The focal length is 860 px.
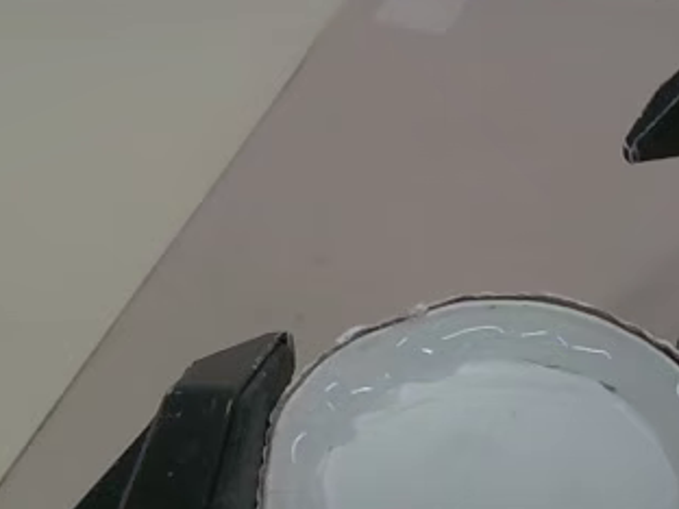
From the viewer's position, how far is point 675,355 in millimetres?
81

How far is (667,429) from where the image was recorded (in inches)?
2.99

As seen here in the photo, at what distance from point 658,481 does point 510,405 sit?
1.5 centimetres

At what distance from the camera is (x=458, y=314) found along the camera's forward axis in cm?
8.9

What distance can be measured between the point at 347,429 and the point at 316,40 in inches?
23.40

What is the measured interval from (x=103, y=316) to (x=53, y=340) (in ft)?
0.08

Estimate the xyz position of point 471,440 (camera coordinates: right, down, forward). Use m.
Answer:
(0.012, 0.017, 0.078)

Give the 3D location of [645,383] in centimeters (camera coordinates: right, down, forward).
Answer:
(2.9, 1.2, 7.9)

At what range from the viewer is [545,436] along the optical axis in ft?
0.25

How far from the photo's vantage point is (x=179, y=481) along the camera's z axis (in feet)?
0.22

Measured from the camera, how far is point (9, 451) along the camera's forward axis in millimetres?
342

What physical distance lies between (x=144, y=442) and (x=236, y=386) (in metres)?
0.01

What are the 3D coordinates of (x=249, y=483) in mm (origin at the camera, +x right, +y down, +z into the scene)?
(-8, 20, 74)

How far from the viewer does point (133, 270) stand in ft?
1.42

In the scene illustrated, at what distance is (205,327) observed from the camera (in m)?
0.40

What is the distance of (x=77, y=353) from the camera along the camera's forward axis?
0.39 m
